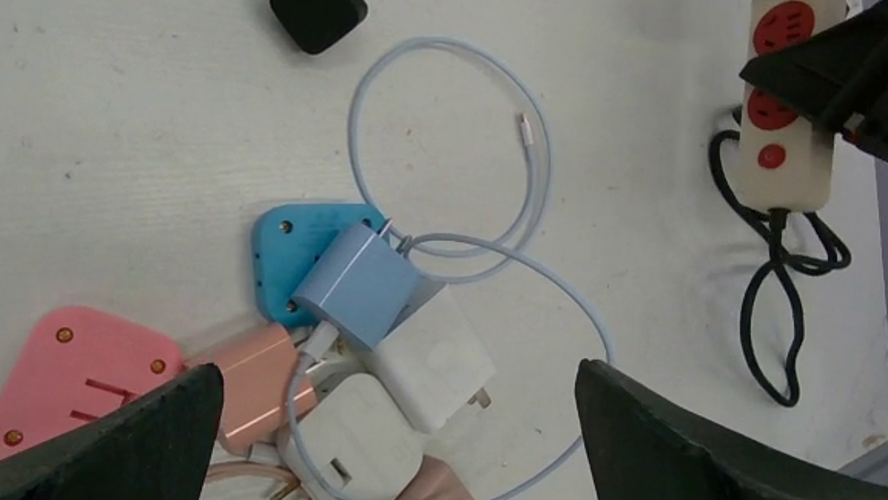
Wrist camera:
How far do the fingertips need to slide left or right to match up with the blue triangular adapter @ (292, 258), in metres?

0.055 m left

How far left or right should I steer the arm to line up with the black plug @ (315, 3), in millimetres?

43 mm left

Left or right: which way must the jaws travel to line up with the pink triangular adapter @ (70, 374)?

left

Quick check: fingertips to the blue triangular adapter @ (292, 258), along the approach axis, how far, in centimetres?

10.4 cm

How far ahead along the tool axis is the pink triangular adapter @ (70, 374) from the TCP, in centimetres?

4.1 cm

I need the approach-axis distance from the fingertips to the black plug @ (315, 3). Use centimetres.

18.5 cm

